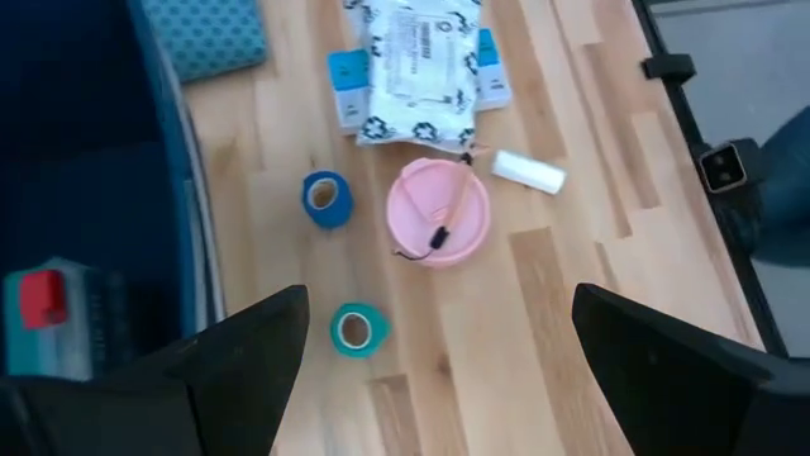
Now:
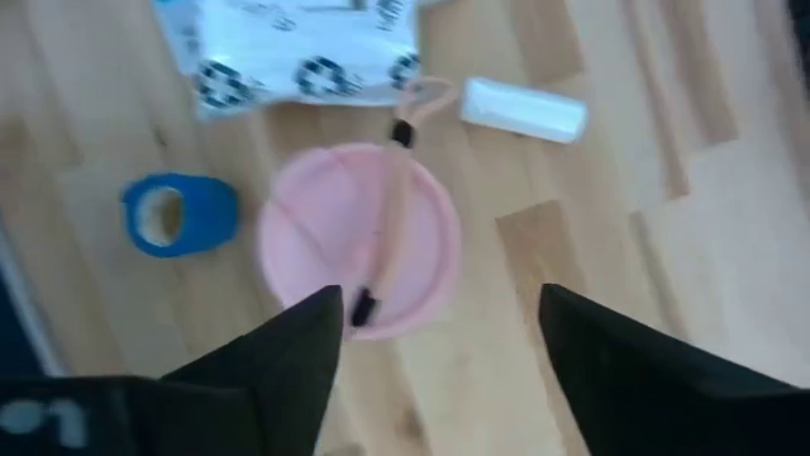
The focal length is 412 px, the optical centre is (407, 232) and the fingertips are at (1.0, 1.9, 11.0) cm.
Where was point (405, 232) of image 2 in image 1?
[464, 205]
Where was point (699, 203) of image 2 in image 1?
[638, 242]
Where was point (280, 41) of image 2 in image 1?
[408, 112]
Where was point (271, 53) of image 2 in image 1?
[403, 117]
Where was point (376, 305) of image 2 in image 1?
[448, 236]
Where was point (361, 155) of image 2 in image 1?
[445, 166]
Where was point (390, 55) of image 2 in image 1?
[460, 126]
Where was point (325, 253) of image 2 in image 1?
[420, 212]
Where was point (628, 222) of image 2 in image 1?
[594, 248]
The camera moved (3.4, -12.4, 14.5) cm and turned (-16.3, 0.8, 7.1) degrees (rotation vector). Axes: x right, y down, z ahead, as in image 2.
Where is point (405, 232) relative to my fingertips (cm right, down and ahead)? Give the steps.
Match in image 1: (464, 205)
Lens distortion: small
With the camera's turn undone = (464, 205) rotated by (16.3, -0.8, -7.1) degrees = (450, 75)
Disparity in y = 75 - 232 = -157 px
Pixels from centre = 75 - 232 = -157 px
Depth = (focal length · move down - pixels from centre · move ahead) / disparity = (412 · (-12.4) - (-157) · 14.5) / (-157) = (-5108.8 - (-2276.5)) / (-157) = -2832.3 / (-157) = 18.0 cm
Right of the camera = (x - centre x) · depth / focal length = (405 - 407) · 18.0 / 412 = -0.1 cm
Down from the camera = (y - centre y) · depth / focal length = (232 - 232) · 18.0 / 412 = 0.0 cm
Offset = (right, down, depth) - fingertips = (-0.1, 0.0, 18.0) - (1.0, 1.9, 11.0) = (-1.1, -1.9, 7.0) cm
Between the fingers? no
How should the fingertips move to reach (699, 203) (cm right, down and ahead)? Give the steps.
Match in image 1: (638, 242)
Lens distortion: small
With the camera's turn undone = (638, 242) rotated by (16.3, -0.8, -7.1) degrees = (633, 93)
Disparity in y = 93 - 203 = -110 px
Pixels from centre = 93 - 232 = -139 px
Depth = (focal length · move down - pixels from centre · move ahead) / disparity = (412 · (-12.4) - (-139) · 14.5) / (-110) = (-5108.8 - (-2015.5)) / (-110) = -3093.3 / (-110) = 28.1 cm
Right of the camera ≈ 20.2 cm
Down from the camera ≈ -2.0 cm
Offset = (right, down, depth) - fingertips = (20.2, -2.0, 28.1) - (1.0, 1.9, 11.0) = (19.2, -3.9, 17.1) cm
Between the fingers? no
